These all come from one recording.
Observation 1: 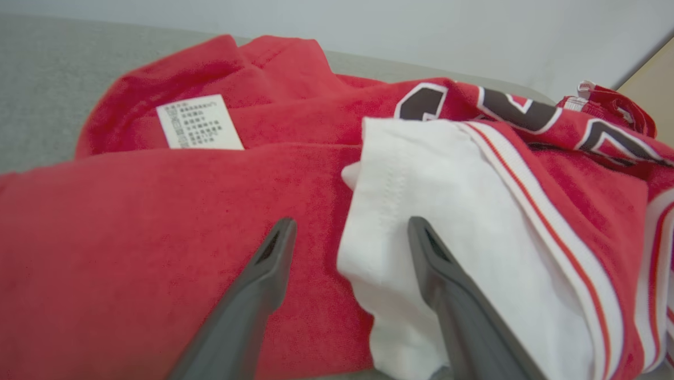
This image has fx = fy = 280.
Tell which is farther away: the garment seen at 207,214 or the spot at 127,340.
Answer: the garment seen at 207,214
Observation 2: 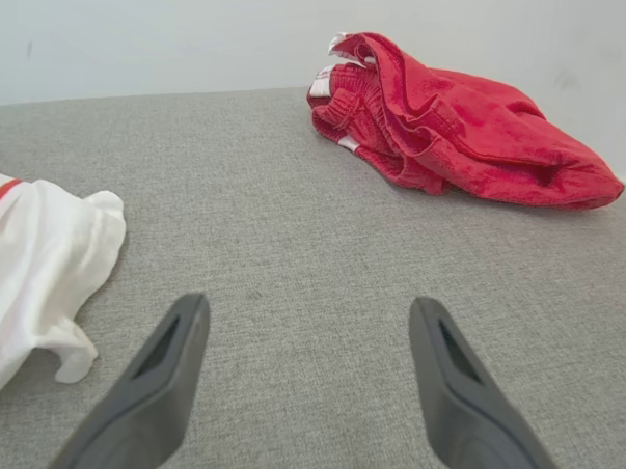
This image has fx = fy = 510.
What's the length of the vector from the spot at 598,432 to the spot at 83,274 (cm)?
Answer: 20.7 cm
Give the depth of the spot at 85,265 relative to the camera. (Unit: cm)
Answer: 20.5 cm
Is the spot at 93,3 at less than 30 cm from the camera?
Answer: no
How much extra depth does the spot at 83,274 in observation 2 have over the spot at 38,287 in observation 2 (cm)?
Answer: 3.4 cm
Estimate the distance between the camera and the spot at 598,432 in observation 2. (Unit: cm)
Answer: 18.7 cm
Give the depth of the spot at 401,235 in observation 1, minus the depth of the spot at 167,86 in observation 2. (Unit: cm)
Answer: -53.4 cm
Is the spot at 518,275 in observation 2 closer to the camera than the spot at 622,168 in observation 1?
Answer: no
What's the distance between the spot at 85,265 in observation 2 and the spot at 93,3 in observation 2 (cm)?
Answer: 47.4 cm
